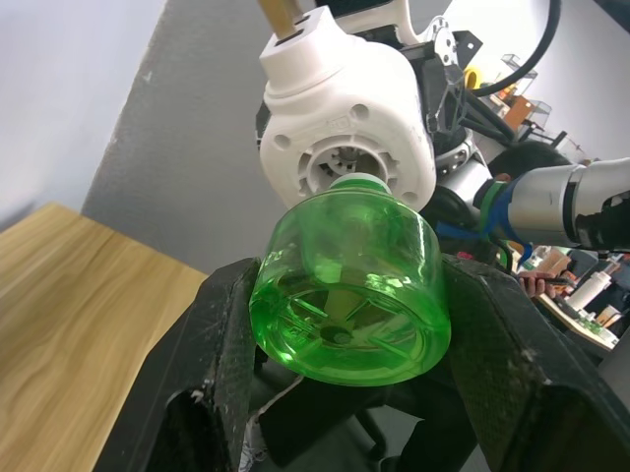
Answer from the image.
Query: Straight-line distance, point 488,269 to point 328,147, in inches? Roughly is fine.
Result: ~2 in
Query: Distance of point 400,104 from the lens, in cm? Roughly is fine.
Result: ~11 cm
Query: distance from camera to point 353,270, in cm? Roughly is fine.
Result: ~8 cm
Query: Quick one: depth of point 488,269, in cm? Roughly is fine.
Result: ~8 cm
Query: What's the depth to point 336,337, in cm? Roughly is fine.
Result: ~9 cm
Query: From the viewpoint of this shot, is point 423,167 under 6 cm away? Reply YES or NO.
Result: NO
